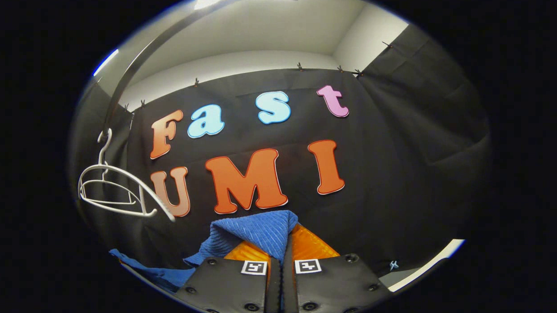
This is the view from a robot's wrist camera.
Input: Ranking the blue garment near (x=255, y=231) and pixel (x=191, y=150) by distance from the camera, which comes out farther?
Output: pixel (x=191, y=150)
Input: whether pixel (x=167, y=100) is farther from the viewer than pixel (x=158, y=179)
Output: yes
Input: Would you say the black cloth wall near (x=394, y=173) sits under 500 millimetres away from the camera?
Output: no
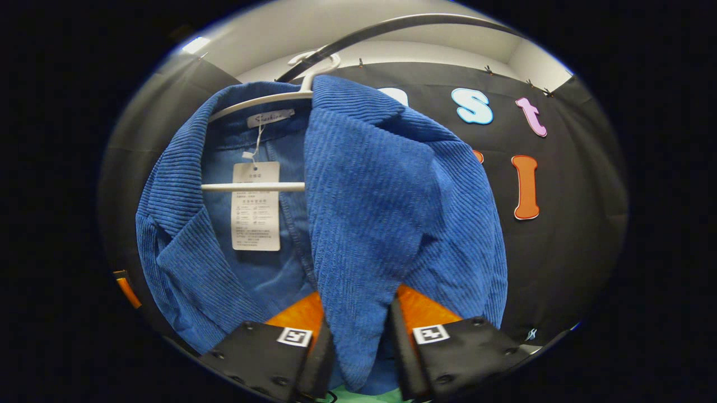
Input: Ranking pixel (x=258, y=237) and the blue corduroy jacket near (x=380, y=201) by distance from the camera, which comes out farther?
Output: pixel (x=258, y=237)
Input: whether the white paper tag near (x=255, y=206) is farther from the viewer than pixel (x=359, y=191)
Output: yes
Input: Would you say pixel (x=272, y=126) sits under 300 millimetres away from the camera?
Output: yes
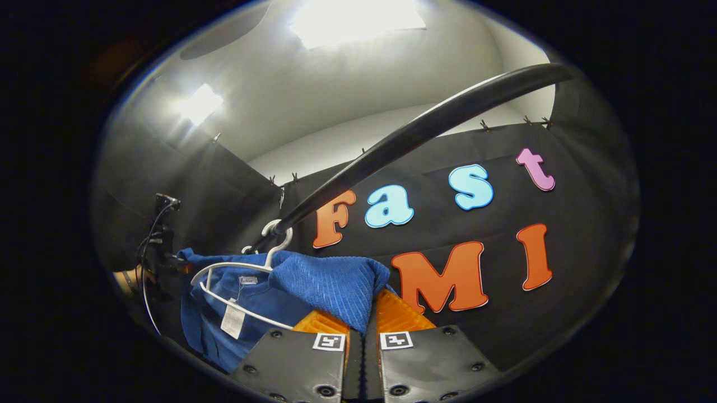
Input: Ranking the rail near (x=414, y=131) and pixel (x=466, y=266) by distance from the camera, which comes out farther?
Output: pixel (x=466, y=266)
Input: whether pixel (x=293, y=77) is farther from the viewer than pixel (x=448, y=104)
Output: yes
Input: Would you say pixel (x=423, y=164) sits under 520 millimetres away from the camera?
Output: no
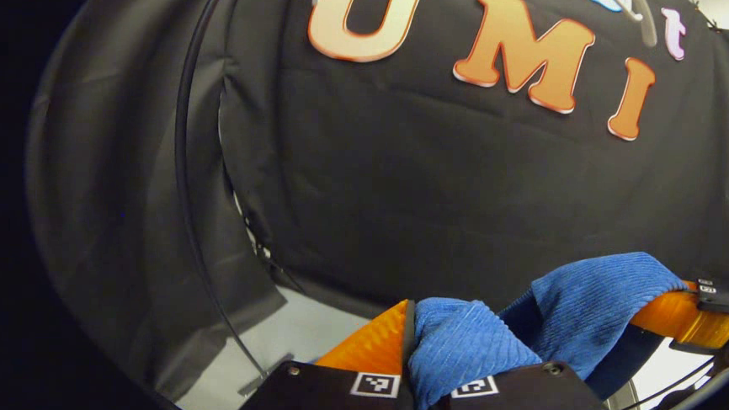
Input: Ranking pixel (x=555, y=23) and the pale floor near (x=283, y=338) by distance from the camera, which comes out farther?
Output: the pale floor near (x=283, y=338)
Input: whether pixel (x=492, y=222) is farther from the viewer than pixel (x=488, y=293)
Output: no
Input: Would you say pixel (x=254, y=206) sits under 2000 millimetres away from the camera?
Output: yes
